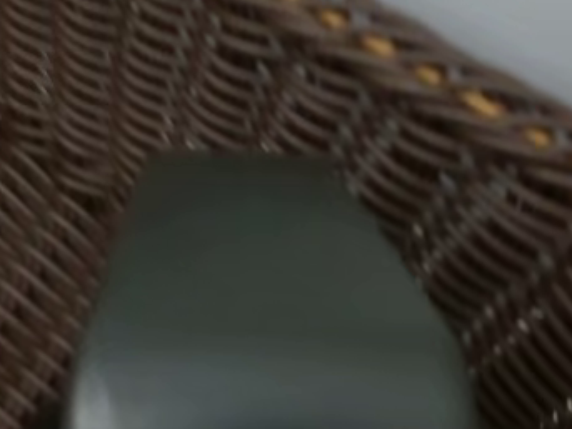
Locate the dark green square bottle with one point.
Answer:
(264, 368)

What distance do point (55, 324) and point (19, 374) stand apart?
0.053ft

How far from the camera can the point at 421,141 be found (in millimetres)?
215

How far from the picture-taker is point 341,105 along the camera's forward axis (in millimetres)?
221

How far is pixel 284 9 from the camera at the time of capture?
212 millimetres

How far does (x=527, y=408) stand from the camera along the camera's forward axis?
9.60 inches

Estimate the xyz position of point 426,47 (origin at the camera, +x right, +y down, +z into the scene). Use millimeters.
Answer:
(29, -35, 212)

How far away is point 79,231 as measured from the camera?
28.1 centimetres

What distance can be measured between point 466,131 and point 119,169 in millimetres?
108

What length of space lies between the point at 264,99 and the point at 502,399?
0.304 ft

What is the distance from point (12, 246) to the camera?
0.913 ft

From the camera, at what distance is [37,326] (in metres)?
0.269

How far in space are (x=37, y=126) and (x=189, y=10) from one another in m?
0.078

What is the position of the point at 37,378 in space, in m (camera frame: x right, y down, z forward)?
(-0.066, 0.043, 0.263)

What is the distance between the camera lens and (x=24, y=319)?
0.270 meters
